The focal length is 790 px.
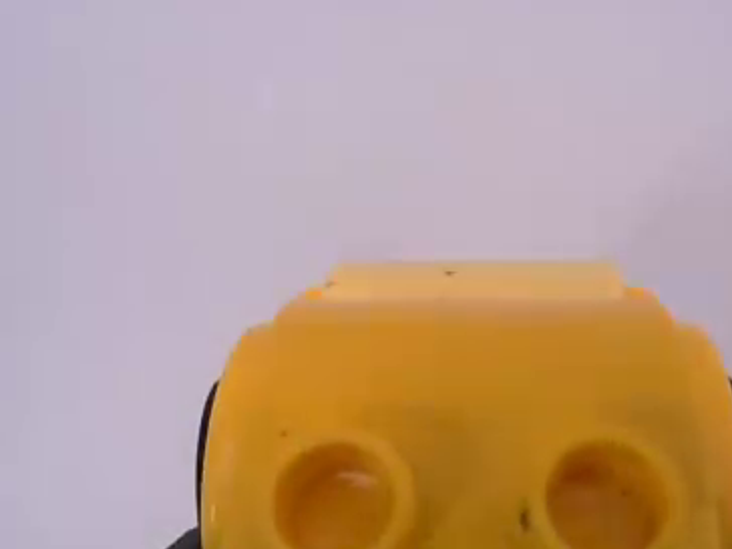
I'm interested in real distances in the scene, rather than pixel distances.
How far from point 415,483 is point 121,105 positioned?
183 mm

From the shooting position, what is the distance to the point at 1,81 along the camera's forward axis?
225 mm

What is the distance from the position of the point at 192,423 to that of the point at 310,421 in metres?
0.132

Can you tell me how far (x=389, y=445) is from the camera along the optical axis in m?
0.066

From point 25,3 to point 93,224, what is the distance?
2.80 inches

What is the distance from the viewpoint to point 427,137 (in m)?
0.221

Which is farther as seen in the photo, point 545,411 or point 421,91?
point 421,91

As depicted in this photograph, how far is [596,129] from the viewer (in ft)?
0.728

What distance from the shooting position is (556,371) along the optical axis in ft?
0.229

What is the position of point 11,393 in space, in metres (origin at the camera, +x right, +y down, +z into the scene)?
(-0.083, 0.028, 0.198)

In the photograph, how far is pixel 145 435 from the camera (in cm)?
19.5

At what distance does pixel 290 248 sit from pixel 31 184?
0.069 meters

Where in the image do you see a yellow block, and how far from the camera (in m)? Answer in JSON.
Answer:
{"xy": [467, 393], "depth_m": 0.070}

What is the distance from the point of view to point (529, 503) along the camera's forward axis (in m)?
0.063

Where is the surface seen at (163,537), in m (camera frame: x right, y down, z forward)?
(-0.046, 0.061, 0.187)

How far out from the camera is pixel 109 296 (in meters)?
0.206

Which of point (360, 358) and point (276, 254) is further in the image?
point (276, 254)
